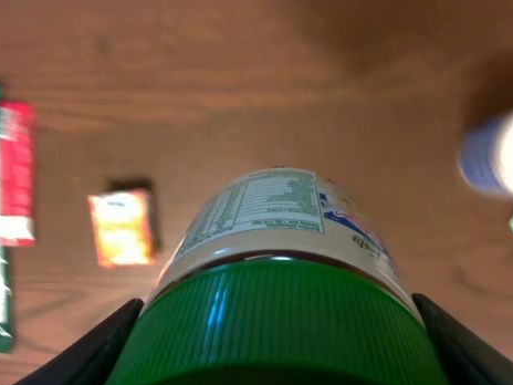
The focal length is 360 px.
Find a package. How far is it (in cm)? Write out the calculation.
Position in the image: (118, 208)
Endpoints: (118, 192), (123, 266)
Apparent span = sqrt((123 - 118)**2 + (266 - 192)**2) = 74 px
Actual span ~ 7.5 cm
Depth = focal length * actual span / apparent span = 360 * 7.5 / 74 = 36.5 cm
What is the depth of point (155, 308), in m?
0.07
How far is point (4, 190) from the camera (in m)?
0.38
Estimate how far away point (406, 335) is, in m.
0.06
